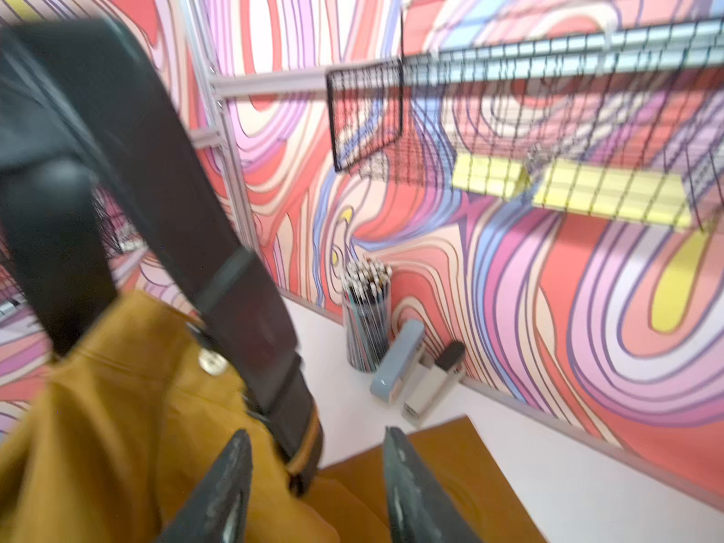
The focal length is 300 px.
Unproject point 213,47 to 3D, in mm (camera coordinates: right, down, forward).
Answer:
(-297, -416, 568)

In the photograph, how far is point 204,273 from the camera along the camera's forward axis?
10.8cm

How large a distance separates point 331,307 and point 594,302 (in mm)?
475

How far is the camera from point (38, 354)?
0.458 metres

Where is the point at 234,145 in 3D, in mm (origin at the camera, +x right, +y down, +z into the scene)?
(-294, -267, 658)

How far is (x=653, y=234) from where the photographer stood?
0.384 meters

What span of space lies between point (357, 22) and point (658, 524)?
69.7 cm

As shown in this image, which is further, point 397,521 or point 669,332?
point 669,332

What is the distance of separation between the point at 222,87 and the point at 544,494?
2.655ft

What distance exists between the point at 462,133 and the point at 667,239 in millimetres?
245

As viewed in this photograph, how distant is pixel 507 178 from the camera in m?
0.241

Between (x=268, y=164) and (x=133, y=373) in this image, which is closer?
(x=133, y=373)

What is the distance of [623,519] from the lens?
0.415m

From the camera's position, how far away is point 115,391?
136 millimetres

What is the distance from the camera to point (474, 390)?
55.8 cm

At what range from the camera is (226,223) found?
4.57 inches

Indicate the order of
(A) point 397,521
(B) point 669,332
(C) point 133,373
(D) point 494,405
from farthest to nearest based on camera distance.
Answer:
(D) point 494,405 → (B) point 669,332 → (C) point 133,373 → (A) point 397,521
